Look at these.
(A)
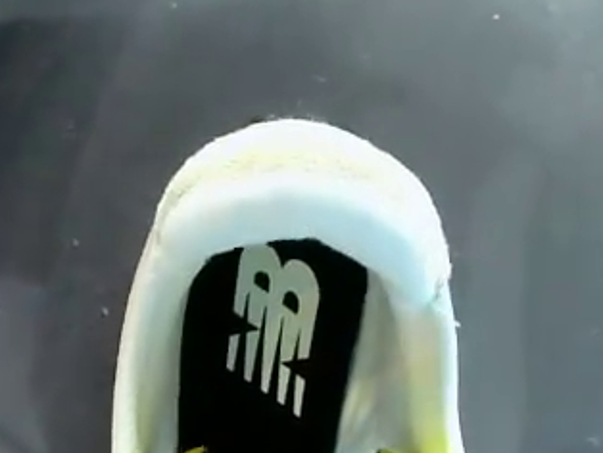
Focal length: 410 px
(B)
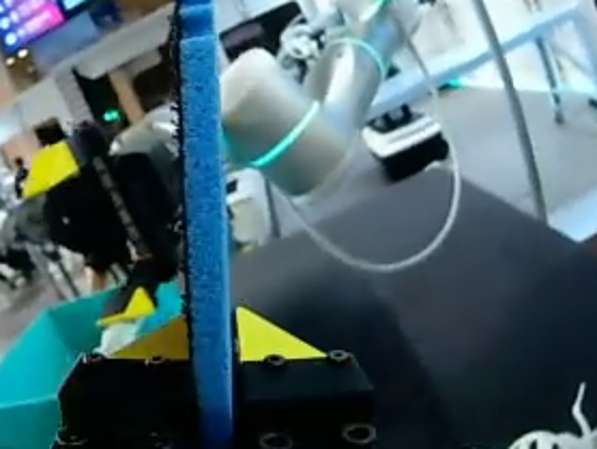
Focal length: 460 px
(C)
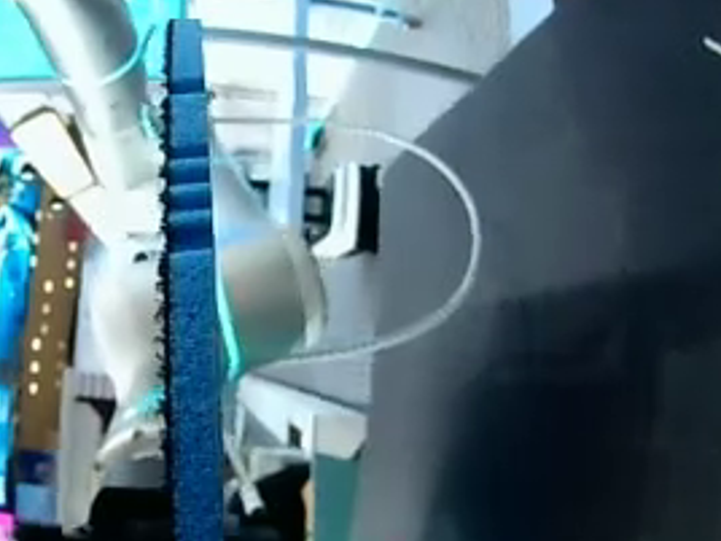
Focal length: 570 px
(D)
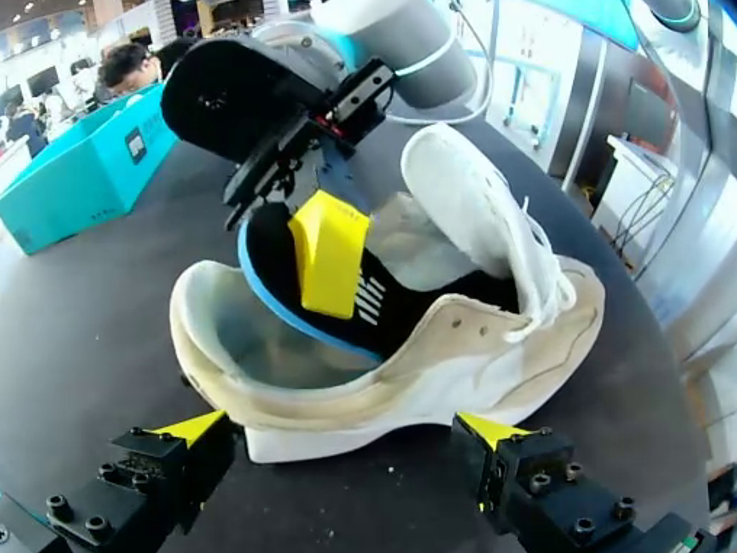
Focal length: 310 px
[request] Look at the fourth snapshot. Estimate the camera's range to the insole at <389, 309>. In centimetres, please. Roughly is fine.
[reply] About 13 centimeters.
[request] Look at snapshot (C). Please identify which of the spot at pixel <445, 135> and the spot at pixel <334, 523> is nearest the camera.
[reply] Closer: the spot at pixel <445, 135>
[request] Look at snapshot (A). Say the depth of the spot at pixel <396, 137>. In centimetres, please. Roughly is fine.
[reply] 19 centimeters.
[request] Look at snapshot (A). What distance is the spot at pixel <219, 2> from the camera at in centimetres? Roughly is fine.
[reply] It's about 19 centimeters away.
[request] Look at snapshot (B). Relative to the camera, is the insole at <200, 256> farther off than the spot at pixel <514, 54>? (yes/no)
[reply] no
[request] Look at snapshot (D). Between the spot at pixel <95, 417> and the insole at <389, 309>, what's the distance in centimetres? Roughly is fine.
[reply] roughly 26 centimeters
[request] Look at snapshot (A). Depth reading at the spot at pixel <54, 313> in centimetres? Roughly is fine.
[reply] Approximately 16 centimeters.
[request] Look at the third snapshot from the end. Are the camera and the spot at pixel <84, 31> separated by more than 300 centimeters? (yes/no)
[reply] yes
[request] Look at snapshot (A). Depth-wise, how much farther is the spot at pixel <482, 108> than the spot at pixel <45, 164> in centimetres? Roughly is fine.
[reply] The spot at pixel <482, 108> is 3 centimeters farther back.
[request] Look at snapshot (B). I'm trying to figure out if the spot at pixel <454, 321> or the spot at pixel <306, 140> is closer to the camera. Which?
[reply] The spot at pixel <306, 140> is closer.
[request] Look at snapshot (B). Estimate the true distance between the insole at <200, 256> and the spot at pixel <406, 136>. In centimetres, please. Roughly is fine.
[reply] ~333 centimeters
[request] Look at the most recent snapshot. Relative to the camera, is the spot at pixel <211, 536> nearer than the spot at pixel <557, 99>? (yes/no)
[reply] yes
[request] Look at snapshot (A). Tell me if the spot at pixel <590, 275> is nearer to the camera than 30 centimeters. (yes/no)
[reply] yes
